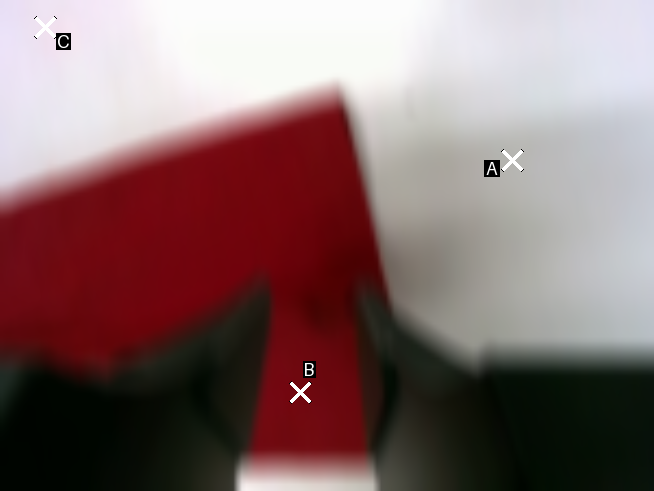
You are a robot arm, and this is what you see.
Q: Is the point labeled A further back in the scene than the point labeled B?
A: no
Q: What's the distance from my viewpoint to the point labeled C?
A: 7.7 inches
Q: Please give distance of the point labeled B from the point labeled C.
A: 9.0 inches
